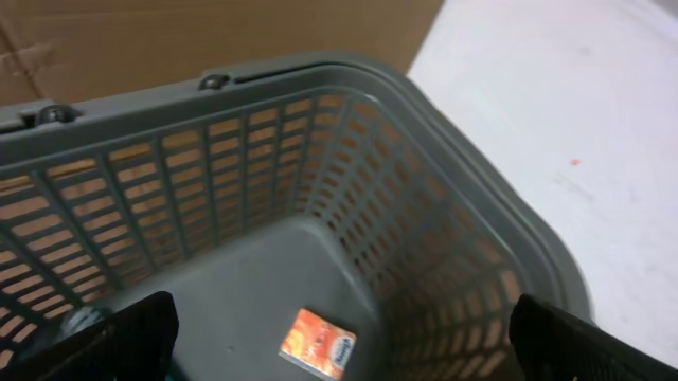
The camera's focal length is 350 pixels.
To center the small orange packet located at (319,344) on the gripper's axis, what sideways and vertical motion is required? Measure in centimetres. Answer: left by 2.5, then down by 25.4
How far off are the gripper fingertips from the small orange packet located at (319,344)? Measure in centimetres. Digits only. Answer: 32.5
